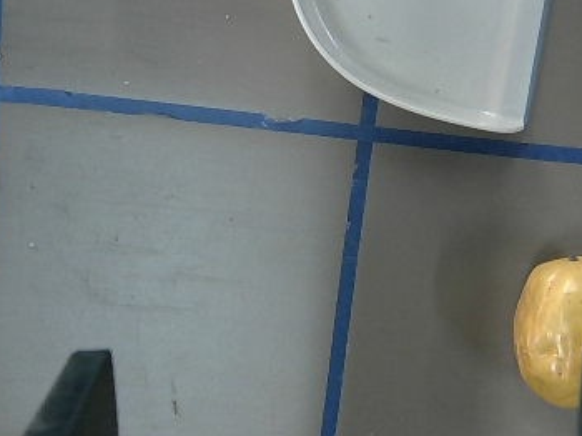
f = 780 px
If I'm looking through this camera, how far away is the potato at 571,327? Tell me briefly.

I'd say 442 mm.

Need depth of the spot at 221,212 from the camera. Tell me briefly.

Approximately 494 mm.

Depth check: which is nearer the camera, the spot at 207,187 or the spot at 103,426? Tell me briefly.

the spot at 103,426

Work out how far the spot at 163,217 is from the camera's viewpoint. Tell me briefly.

Close to 496 mm.

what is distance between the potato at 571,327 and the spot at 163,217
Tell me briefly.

Around 253 mm, point to point.

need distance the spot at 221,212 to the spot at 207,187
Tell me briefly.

Close to 18 mm.

